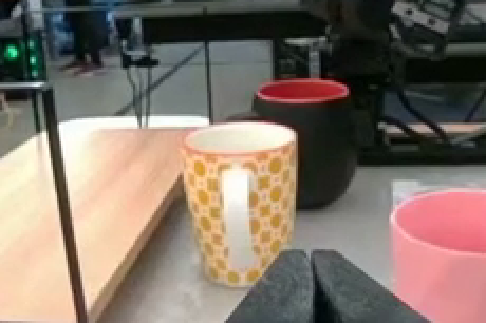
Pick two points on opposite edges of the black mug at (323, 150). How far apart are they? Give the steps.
True size ≈ 11.9 cm
Opposite edges: (290, 80), (344, 192)
Apparent size = sqrt((344 - 290)^2 + (192 - 80)^2) = 124 px
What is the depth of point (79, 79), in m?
4.285
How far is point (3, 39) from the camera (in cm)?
405.7
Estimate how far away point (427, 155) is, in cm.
75.2
